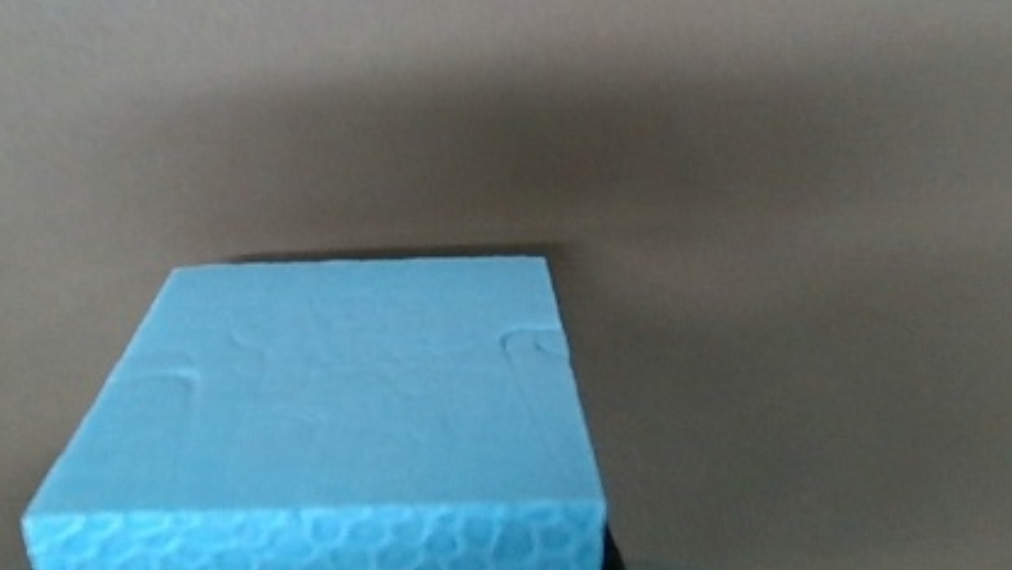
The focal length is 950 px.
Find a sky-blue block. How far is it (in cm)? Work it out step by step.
Location: (323, 492)
Edges: (40, 489), (600, 489)
Size in the image = 600 - 40 = 560 px
Actual size ≈ 6.2 cm
Depth = focal length * actual size / size in the image = 950 * 6.2 / 560 = 10.5 cm
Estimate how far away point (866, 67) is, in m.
0.17
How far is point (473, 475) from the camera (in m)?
0.11
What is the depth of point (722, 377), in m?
0.18
